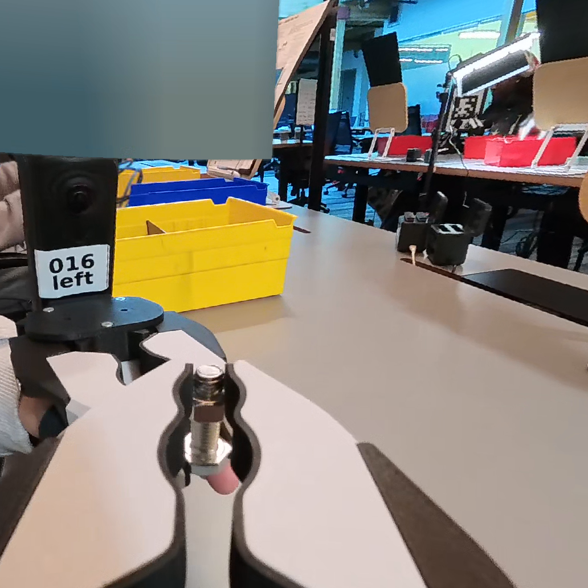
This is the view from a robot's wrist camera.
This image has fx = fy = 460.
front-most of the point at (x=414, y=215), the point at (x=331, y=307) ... The point at (x=331, y=307).
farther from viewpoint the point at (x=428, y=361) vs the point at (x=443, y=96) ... The point at (x=443, y=96).
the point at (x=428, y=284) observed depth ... 28.2 inches.
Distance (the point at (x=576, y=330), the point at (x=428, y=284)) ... 7.8 inches.
